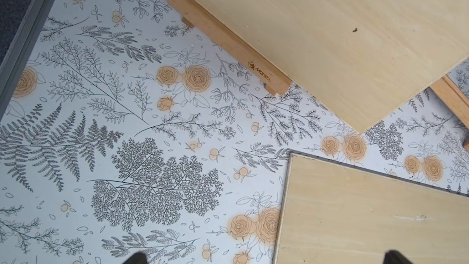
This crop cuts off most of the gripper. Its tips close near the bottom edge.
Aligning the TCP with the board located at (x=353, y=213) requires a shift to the right.
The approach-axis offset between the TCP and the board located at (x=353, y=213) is 199 mm.
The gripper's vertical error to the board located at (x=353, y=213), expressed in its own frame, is 181 mm down.
